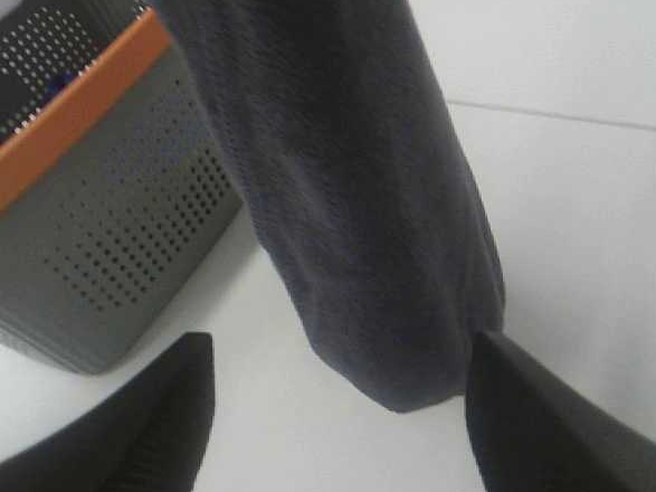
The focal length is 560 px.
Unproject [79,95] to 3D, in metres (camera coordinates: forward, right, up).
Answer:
(0.321, -0.141, 0.086)

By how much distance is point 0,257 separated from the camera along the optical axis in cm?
32.3

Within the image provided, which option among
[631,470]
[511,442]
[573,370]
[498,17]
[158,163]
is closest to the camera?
[631,470]

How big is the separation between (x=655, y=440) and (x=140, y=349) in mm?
362

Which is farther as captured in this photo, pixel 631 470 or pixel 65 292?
pixel 65 292

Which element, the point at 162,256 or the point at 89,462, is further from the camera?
the point at 162,256

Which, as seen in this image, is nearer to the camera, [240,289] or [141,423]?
[141,423]

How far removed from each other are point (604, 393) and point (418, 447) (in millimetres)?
115

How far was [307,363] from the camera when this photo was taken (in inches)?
15.88

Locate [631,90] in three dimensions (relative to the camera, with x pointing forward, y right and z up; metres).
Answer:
(0.473, 0.260, 0.133)

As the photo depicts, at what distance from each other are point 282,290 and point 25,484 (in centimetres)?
38.2

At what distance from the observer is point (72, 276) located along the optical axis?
374mm

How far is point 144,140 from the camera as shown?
0.382m

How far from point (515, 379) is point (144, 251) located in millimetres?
367

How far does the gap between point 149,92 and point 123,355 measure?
207mm

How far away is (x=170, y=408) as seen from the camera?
0.093 m

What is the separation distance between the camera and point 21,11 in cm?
53.7

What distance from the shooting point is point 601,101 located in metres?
0.475

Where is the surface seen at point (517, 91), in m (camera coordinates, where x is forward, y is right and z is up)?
(0.509, 0.175, 0.143)

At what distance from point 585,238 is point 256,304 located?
0.826 feet

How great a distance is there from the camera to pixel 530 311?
0.379 metres

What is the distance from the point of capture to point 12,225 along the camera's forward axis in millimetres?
320

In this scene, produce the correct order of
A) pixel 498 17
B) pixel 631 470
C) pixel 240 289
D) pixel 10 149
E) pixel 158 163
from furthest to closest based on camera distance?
pixel 498 17, pixel 240 289, pixel 158 163, pixel 10 149, pixel 631 470
